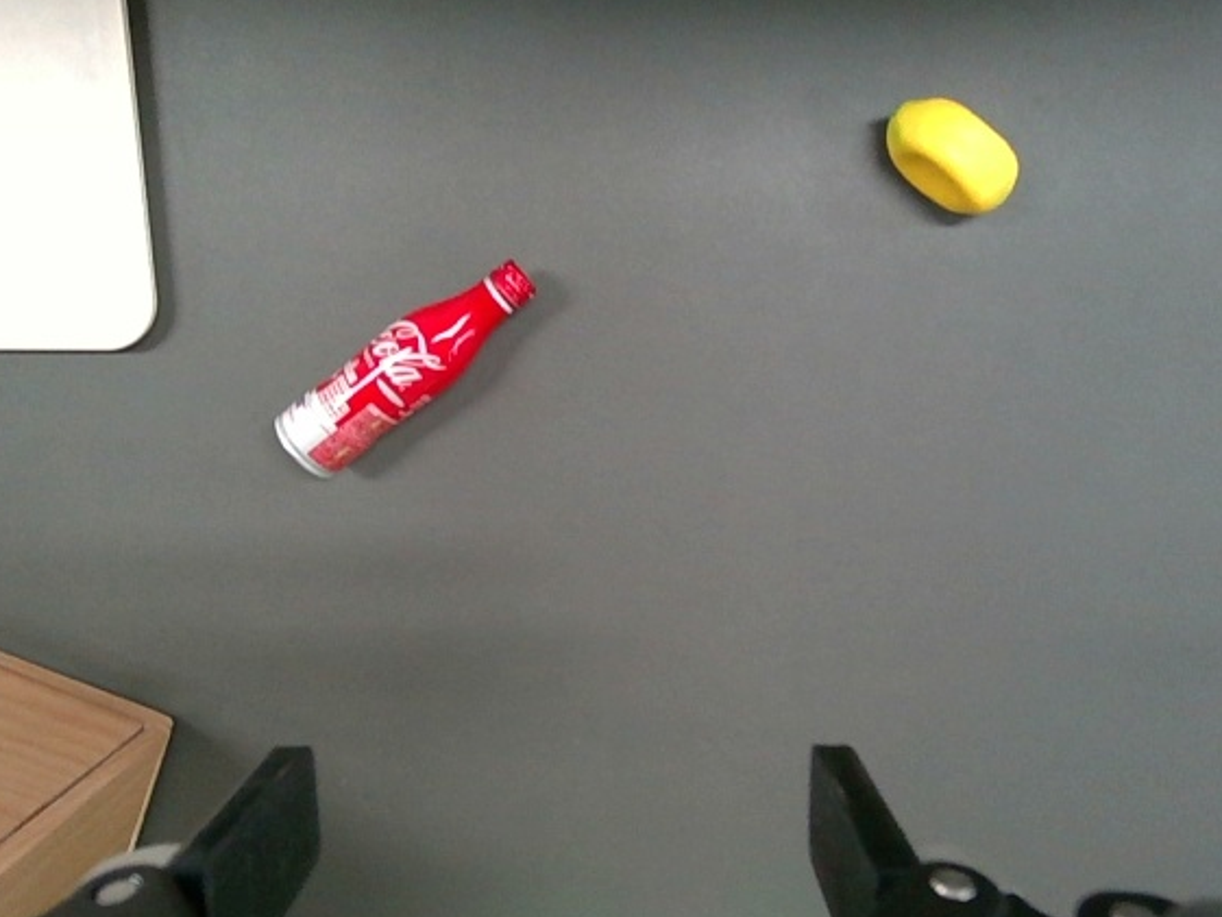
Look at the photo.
> Looking at this picture, how long is the coke bottle, in centimeters?
about 18.5 centimetres
> The coke bottle — how wide is it in reality, in centimeters?
about 5.1 centimetres
> Need depth of the cream tray from the camera. In centimeters, please.
about 55.2 centimetres
> How far does the coke bottle lie from the point of view of this shot, in centimeters?
about 51.2 centimetres
